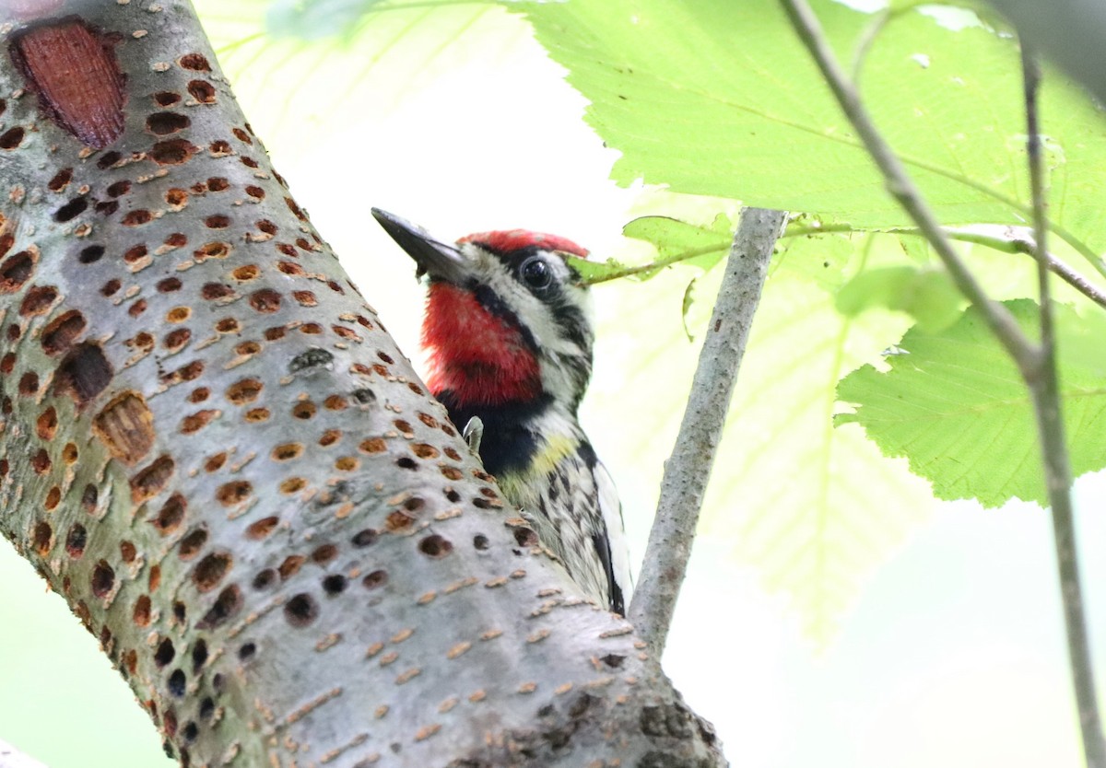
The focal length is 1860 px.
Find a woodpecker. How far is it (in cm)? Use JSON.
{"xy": [522, 387], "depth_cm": 44.5}
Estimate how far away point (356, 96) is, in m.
0.387
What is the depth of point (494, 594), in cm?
26.7
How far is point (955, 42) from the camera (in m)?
0.279
